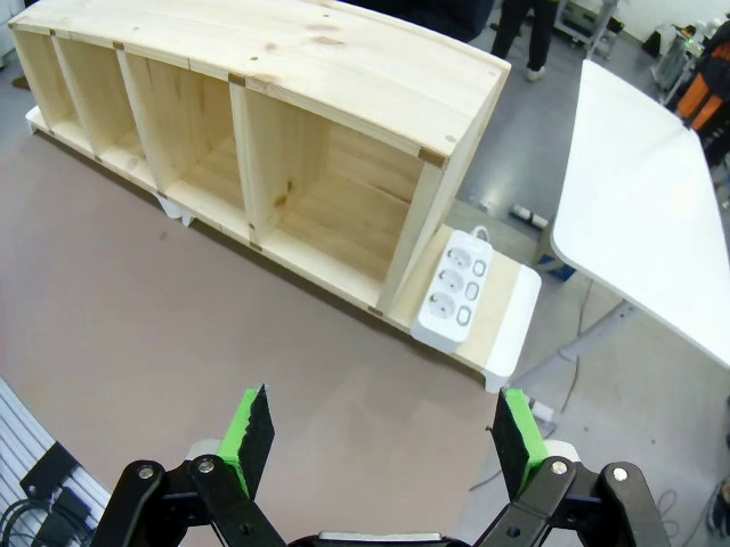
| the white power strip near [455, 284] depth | 54.8 centimetres |
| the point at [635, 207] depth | 88.5 centimetres |
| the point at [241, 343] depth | 55.4 centimetres |
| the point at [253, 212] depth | 50.3 centimetres |
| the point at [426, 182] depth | 33.5 centimetres |
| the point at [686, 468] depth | 144.3 centimetres |
